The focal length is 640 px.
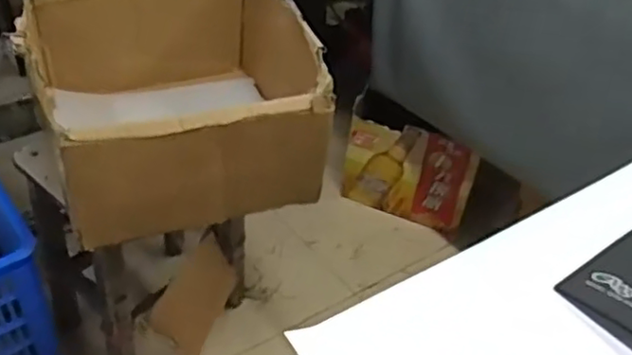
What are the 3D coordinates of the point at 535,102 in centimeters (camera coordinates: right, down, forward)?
(38.8, -13.5, 125.4)

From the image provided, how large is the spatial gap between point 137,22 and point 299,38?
1.177 ft

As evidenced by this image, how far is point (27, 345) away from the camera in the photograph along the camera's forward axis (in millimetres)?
1067

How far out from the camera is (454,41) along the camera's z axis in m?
1.363

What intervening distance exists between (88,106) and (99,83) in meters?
0.099

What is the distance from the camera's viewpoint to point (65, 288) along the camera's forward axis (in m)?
1.288

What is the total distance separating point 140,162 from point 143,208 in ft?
0.269

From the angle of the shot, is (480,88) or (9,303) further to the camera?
(480,88)

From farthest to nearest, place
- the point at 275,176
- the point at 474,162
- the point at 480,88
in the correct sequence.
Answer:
the point at 474,162 → the point at 480,88 → the point at 275,176

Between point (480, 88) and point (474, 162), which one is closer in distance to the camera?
point (480, 88)

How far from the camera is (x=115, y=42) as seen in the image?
46.30 inches

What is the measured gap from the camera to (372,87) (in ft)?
5.278

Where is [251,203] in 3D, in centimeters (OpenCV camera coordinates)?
(-10.0, 3.8, 95.6)

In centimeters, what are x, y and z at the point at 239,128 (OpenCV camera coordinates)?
(-10.5, -6.5, 84.7)

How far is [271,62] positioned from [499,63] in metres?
0.443

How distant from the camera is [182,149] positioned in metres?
0.824

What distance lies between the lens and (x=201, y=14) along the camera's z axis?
118.4 centimetres

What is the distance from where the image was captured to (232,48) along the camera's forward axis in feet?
4.202

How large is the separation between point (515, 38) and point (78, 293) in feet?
3.262

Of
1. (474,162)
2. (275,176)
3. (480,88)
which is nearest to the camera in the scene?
(275,176)

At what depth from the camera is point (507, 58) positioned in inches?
49.80

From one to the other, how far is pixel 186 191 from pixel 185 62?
48.8cm
